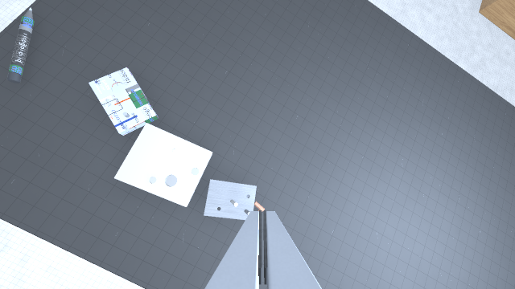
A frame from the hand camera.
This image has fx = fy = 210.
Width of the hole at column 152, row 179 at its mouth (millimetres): 11
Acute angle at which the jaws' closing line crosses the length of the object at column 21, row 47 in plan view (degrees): 89
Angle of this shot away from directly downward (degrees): 16
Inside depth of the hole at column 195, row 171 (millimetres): 6
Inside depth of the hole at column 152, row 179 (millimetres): 5
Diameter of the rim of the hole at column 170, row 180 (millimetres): 19
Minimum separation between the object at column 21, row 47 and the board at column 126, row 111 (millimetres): 101
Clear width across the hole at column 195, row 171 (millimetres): 13
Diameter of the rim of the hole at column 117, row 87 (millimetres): 20
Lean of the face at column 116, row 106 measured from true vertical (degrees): 90
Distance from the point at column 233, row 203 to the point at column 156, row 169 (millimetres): 149
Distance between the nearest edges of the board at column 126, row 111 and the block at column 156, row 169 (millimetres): 5
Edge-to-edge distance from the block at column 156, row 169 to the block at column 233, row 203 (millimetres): 16
